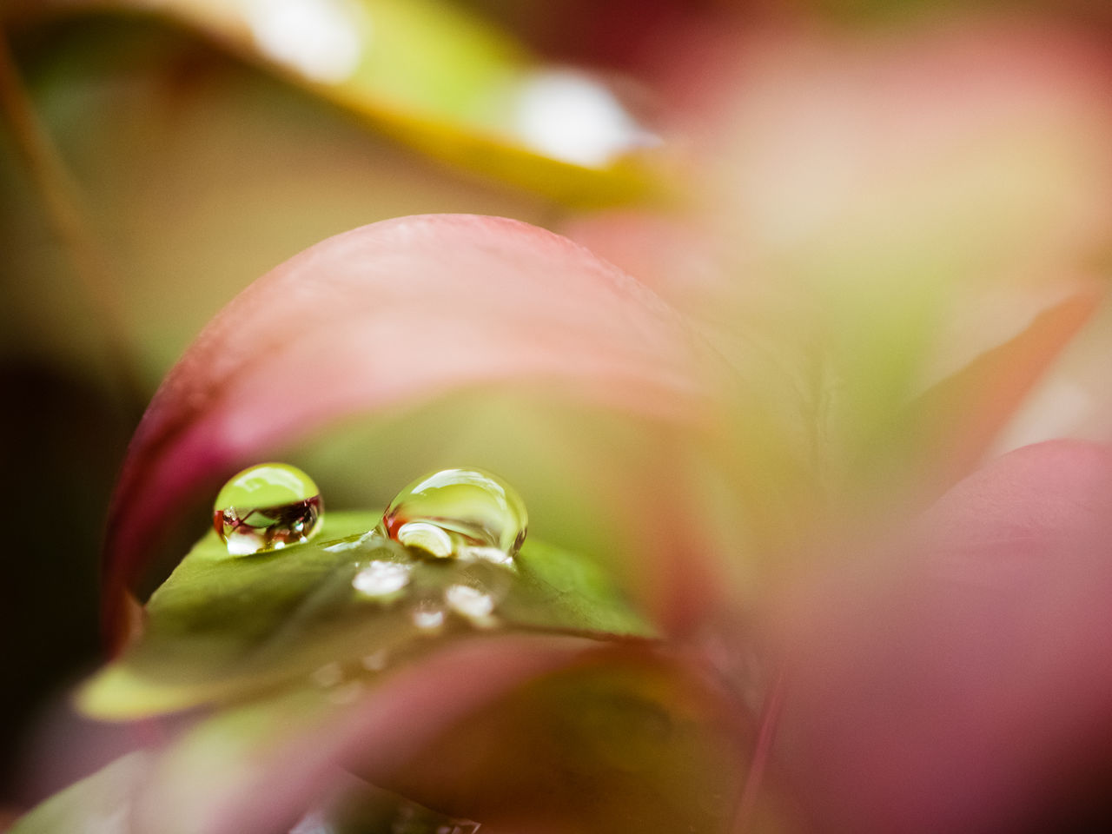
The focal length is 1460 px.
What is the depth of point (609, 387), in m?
0.044
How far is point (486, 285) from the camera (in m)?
0.044
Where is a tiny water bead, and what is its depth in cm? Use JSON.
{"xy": [457, 514], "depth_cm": 4.2}
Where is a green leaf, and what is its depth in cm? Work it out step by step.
Position in the image: (327, 615)
Endpoints: (78, 695), (603, 575)
Span in the image = √((603 − 78)² + (695 − 575)²) = 539 px
Physical span ≈ 1.4 cm
Depth = focal length × physical span ÷ span in the image = 1460 × 1.4 ÷ 539 = 3.8 cm
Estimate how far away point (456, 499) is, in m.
0.043
